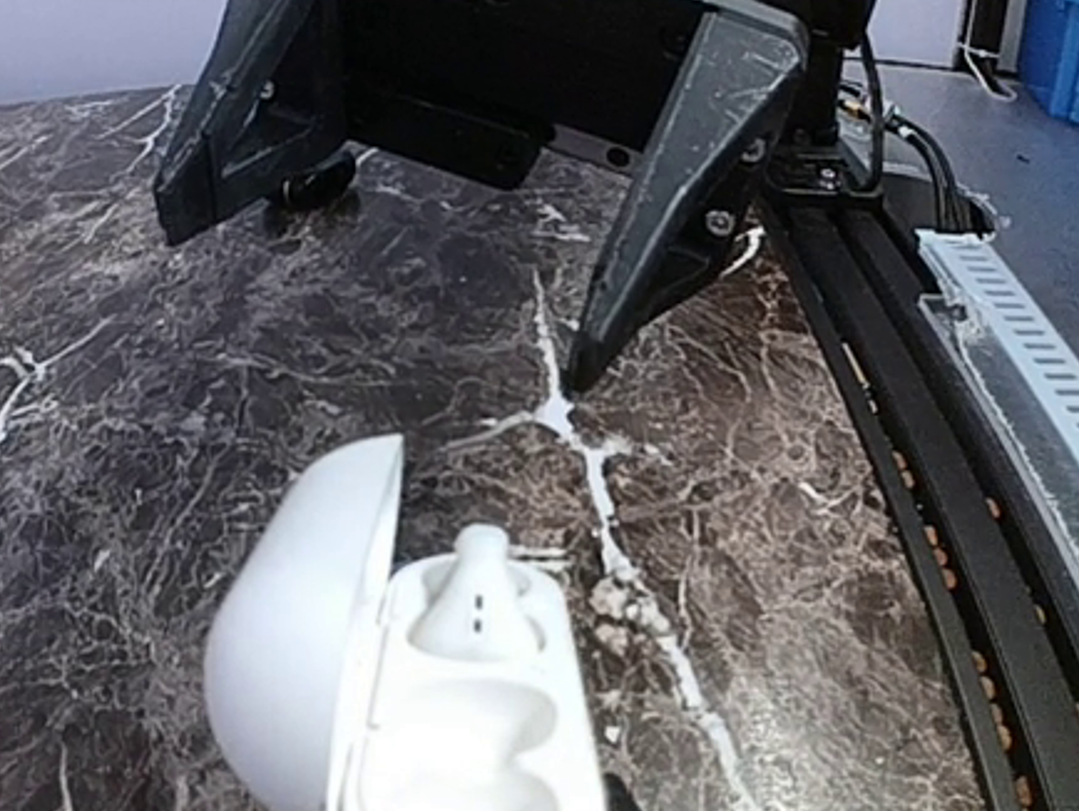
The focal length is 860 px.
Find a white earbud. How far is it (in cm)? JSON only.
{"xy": [478, 623], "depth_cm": 9.7}
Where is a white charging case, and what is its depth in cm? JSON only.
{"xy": [451, 769], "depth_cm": 7.5}
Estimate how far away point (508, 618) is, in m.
0.097
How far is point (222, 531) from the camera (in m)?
0.263
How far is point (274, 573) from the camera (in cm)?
8.0
